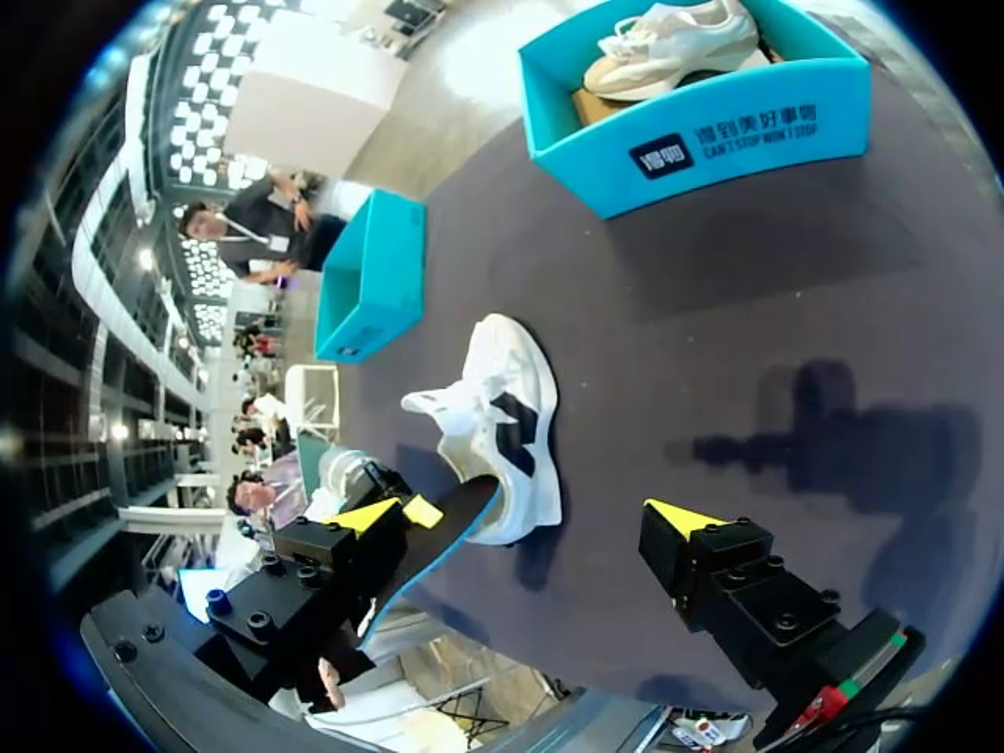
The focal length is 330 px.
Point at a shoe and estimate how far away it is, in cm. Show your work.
Position in the image: (493, 416)
Endpoints: (444, 459), (558, 402)
Size in pixels = sqrt((558 - 444)^2 + (459 - 402)^2) = 127 px
True size: about 15.1 cm
Distance = focal length * true size / size in pixels = 330 * 15.1 / 127 = 39.2 cm
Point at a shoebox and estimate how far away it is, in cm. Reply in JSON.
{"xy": [374, 265], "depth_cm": 55.3}
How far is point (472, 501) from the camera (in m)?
0.331
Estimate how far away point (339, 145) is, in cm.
416.4
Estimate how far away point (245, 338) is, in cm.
579.4
